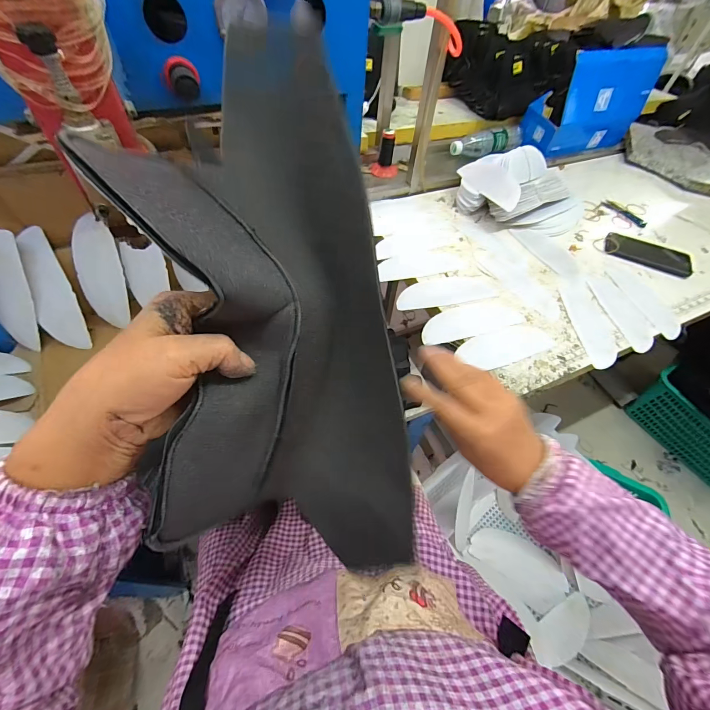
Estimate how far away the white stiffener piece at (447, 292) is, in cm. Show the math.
Edge pixels: (397, 299), (497, 288)
True span: about 18.8 cm
Apparent span = sqrt((497 - 397)^2 + (299 - 288)^2) = 101 px
Focal length: about 340 px
Distance from the camera = focal length * true span / apparent span = 340 * 18.8 / 101 = 63.3 cm
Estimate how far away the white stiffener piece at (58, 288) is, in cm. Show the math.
Edge pixels: (27, 227), (71, 347)
True span: about 20.9 cm
Apparent span = sqrt((71 - 27)^2 + (347 - 227)^2) = 128 px
Distance from the camera = focal length * true span / apparent span = 340 * 20.9 / 128 = 55.5 cm
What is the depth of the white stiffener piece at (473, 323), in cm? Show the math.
Edge pixels: (421, 340), (520, 314)
True span: about 18.1 cm
Apparent span = sqrt((520 - 421)^2 + (340 - 314)^2) = 102 px
Distance from the camera = focal length * true span / apparent span = 340 * 18.1 / 102 = 60.3 cm
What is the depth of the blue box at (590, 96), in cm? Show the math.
Edge pixels: (656, 46), (551, 158)
True span: about 43.2 cm
Apparent span = sqrt((656 - 551)^2 + (158 - 46)^2) = 154 px
Distance from the camera = focal length * true span / apparent span = 340 * 43.2 / 154 = 95.4 cm
